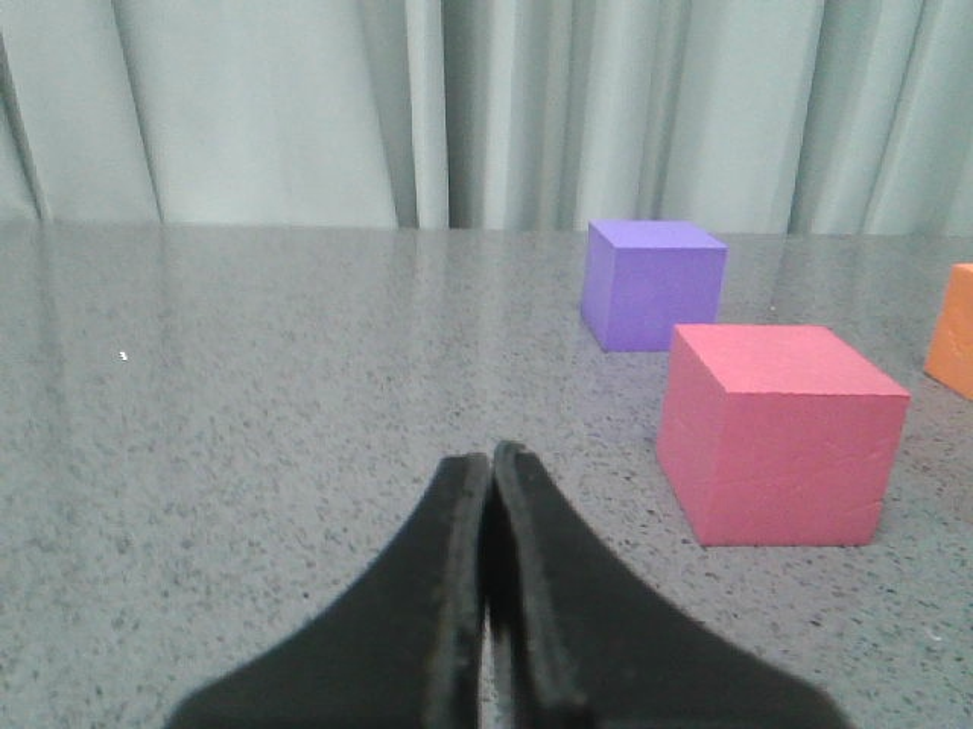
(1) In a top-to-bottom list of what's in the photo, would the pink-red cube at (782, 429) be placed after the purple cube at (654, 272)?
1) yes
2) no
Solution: 1
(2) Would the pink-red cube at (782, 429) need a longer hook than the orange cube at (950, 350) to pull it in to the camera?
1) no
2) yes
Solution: 1
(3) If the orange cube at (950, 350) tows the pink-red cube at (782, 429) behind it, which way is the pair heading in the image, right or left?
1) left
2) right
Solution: 2
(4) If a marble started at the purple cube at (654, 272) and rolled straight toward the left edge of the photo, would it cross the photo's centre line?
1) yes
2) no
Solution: 1
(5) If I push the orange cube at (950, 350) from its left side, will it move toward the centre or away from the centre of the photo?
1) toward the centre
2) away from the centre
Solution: 2
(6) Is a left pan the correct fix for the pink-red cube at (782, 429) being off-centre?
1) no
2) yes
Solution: 1
